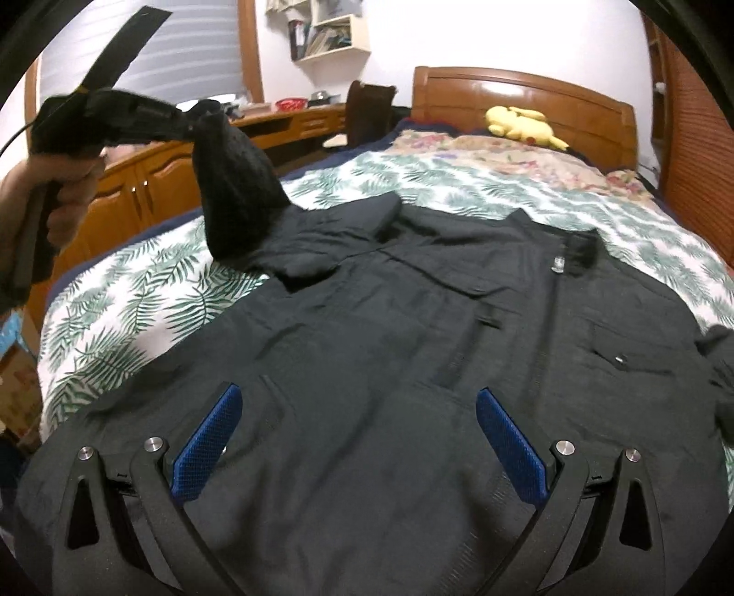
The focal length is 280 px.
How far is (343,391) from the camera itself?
0.181 m

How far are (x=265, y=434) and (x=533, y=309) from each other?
0.261 metres

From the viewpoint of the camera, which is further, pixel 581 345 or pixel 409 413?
pixel 581 345

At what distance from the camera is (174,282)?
34.2 cm

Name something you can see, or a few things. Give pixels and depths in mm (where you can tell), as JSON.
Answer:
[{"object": "leaf-print bedspread", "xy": [152, 294], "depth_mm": 318}, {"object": "large black jacket", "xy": [413, 349], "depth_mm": 212}, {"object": "yellow plush toy", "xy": [523, 124], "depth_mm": 1063}, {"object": "wooden headboard", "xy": [528, 87]}, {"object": "sleeve", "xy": [234, 193]}]

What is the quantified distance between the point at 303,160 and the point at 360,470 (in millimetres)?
1595

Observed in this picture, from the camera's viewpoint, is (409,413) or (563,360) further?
(563,360)

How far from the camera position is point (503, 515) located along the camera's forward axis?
10.2 cm

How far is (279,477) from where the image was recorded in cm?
12.8

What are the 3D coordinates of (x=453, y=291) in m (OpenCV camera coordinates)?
(0.094, -0.012, 0.269)

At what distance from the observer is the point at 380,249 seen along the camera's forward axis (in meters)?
0.314

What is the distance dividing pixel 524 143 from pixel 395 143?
684 mm

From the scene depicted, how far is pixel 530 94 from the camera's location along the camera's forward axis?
1064 millimetres

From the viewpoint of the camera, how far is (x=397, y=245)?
33.0 centimetres

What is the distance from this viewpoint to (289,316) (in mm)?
247

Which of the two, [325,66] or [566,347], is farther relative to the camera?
[325,66]

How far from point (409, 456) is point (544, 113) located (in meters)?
1.813

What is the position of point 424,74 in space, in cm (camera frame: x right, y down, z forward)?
(42.4, -149.4, 134.7)
